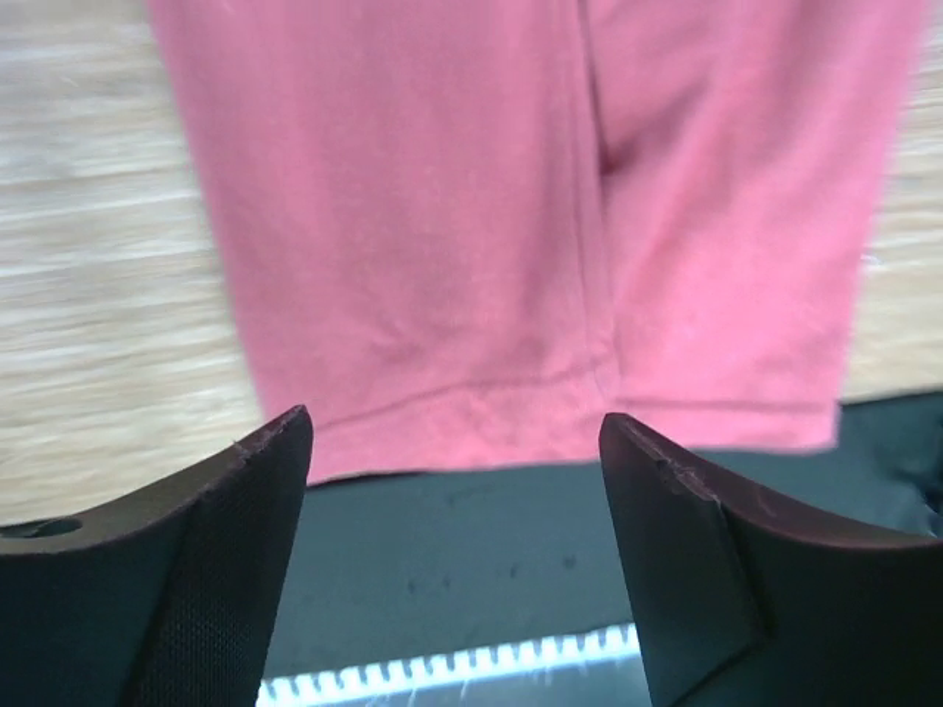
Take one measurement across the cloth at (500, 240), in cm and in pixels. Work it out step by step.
Actual size ≈ 24.4 cm
Endpoints: (217, 240), (865, 240)
Size in the image = 865 - 217 = 648 px
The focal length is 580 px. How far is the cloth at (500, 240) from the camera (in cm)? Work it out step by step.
Distance from the camera = focal length * actual size / size in the image = 580 * 24.4 / 648 = 21.8 cm
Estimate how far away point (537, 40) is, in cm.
18.7
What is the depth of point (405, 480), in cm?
24.4
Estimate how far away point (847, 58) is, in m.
0.198
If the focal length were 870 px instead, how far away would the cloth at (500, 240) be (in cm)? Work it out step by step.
Distance from the camera = focal length * actual size / size in the image = 870 * 24.4 / 648 = 32.8 cm
